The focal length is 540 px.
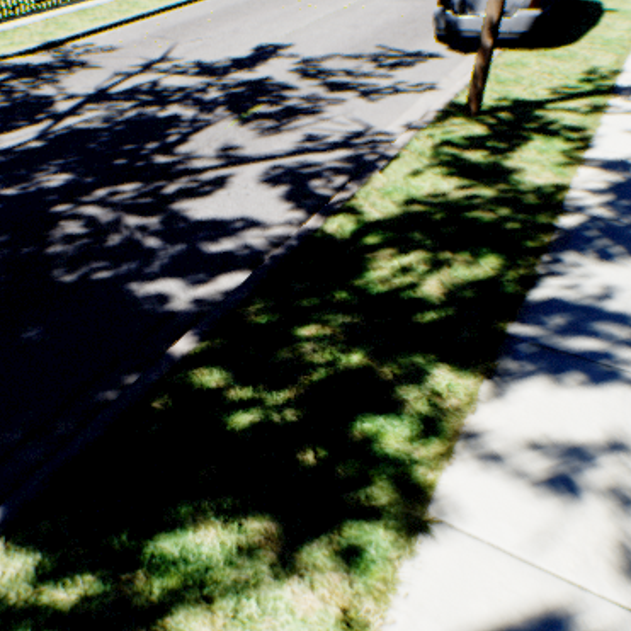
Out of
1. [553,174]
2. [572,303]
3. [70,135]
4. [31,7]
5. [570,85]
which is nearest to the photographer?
[572,303]

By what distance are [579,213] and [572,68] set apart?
5145 millimetres

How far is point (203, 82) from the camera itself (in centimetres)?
977

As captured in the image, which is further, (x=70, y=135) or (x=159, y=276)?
(x=70, y=135)

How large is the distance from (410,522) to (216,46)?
1140cm

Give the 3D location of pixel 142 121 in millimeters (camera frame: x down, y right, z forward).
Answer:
(-2884, -2648, 8190)

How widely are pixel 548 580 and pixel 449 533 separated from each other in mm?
486

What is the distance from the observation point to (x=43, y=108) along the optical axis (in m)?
8.68

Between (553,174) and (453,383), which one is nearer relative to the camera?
(453,383)

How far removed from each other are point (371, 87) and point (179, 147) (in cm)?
370

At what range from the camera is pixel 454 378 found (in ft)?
12.7

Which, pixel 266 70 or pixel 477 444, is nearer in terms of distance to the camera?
pixel 477 444

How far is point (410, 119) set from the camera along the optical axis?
8312 mm

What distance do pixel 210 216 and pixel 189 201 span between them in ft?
1.49

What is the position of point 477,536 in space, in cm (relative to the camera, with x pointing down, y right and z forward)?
(117, 83, 291)

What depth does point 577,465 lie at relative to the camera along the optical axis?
3.34 metres

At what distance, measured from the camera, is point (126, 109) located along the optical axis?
8.61 meters

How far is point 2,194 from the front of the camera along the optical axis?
20.3 feet

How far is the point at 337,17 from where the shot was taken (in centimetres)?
1383

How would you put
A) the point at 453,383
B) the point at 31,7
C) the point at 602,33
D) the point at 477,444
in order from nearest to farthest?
the point at 477,444 < the point at 453,383 < the point at 602,33 < the point at 31,7

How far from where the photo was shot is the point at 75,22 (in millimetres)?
13513

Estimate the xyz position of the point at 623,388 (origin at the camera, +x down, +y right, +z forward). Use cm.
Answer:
(51, 199, 388)

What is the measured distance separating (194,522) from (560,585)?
73.1 inches
